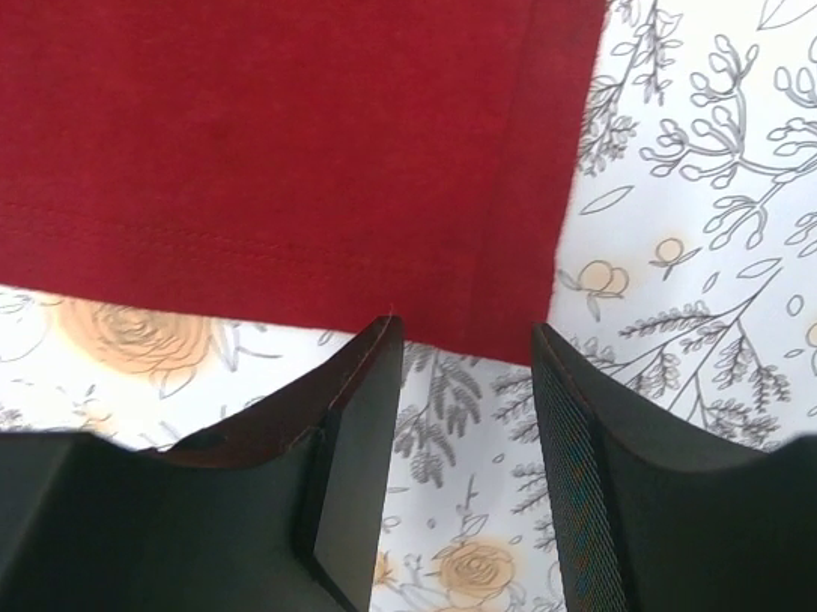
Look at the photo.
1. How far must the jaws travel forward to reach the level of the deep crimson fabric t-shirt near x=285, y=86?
Approximately 3.7 cm.
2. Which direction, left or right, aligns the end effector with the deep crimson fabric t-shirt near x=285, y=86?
Left.
